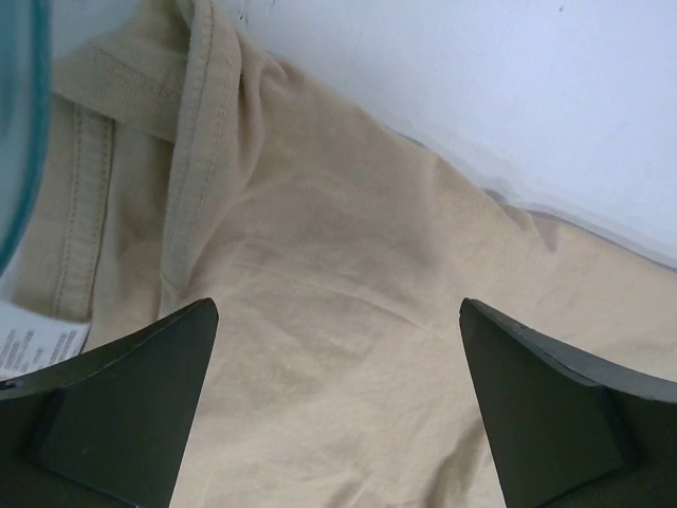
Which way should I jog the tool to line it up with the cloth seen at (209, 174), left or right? For the cloth seen at (209, 174), it's left.
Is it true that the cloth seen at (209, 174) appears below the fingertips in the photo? No.
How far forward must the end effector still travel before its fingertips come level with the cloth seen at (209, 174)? The cloth seen at (209, 174) is 23 millimetres ahead.
